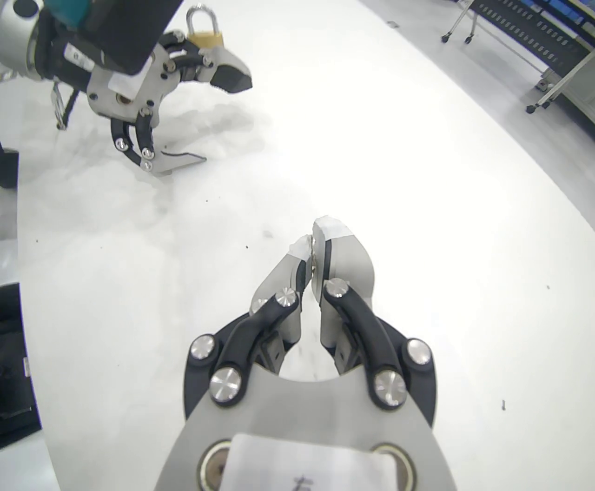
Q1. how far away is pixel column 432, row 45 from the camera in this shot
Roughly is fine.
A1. I'd say 201 cm.

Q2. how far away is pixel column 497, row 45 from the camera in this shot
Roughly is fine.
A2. I'd say 234 cm.

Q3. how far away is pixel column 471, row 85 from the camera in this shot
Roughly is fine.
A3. I'd say 175 cm.

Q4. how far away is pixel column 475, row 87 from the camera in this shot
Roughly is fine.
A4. I'd say 175 cm.

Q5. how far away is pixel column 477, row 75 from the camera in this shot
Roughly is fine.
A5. I'd say 185 cm.

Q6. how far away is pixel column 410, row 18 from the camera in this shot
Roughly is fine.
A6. I'd say 229 cm.

